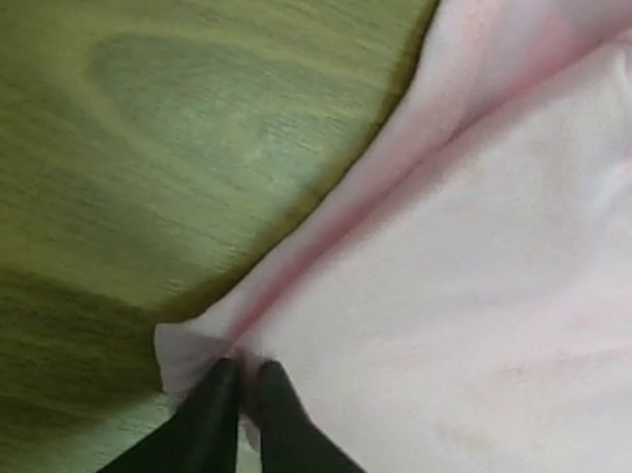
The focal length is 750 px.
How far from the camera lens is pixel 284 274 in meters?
0.154

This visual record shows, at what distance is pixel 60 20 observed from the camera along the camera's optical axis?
0.125m

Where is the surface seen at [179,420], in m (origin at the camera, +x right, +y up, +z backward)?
(-0.020, -0.027, -0.108)

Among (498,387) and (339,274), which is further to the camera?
(498,387)

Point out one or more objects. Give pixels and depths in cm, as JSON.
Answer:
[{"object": "light pink fabric t-shirt", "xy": [579, 295], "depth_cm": 18.8}]

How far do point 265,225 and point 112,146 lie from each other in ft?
0.113

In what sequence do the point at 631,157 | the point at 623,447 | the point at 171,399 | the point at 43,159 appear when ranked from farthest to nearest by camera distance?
the point at 623,447, the point at 631,157, the point at 171,399, the point at 43,159

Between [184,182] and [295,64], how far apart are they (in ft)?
0.103

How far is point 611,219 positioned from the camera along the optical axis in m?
0.184

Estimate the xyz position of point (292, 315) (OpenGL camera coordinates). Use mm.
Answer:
(-5, -16, -153)

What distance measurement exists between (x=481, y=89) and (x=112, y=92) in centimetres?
7.9

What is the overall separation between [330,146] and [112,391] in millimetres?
65

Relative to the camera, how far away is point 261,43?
14.2 cm

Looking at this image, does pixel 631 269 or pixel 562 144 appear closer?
pixel 562 144

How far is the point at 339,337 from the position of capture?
0.160m

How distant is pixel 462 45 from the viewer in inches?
6.30

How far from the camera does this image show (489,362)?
0.597 ft

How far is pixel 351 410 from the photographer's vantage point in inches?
6.57
